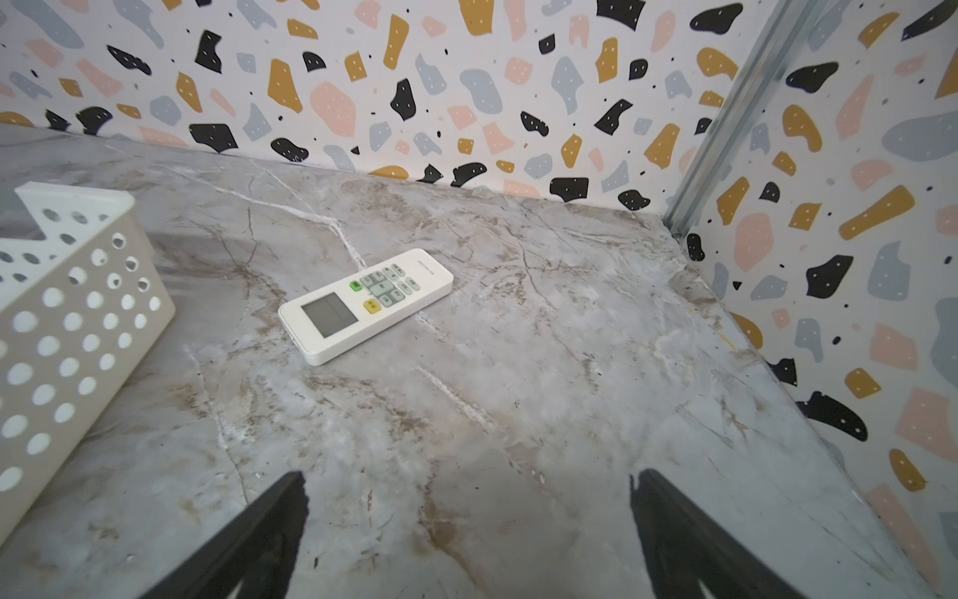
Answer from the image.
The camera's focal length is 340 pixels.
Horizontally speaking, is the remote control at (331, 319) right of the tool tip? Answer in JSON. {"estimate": false}
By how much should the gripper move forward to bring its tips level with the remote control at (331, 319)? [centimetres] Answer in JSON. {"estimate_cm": 14.7}
